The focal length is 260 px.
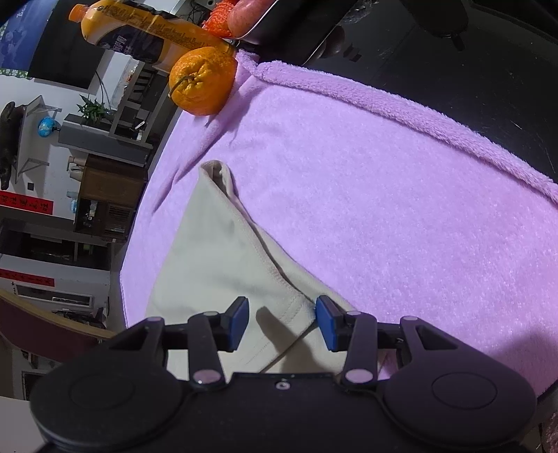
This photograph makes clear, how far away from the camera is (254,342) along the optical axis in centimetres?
16.5

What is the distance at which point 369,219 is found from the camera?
143 millimetres

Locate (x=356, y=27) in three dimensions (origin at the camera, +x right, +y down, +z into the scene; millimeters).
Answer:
(64, -190, 165)

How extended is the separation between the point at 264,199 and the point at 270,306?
91mm

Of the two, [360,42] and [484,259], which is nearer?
[484,259]

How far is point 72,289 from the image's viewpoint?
275.0 centimetres

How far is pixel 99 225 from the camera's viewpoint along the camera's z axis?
2102mm

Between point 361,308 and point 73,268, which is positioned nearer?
point 361,308

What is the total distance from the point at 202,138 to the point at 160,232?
0.18 metres

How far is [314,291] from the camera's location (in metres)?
0.15

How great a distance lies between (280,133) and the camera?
211mm

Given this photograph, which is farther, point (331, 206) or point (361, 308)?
point (331, 206)

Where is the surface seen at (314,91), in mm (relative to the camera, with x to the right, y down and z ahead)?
(24, -125, 188)

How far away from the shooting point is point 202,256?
230 millimetres

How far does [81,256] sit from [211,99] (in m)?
4.47

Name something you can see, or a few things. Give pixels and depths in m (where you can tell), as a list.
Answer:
- juice bottle (146, 29)
- black tabletop (453, 62): 0.107 m
- garment (216, 251): 0.216 m

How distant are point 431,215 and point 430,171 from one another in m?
0.02

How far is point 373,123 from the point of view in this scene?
14.8 cm
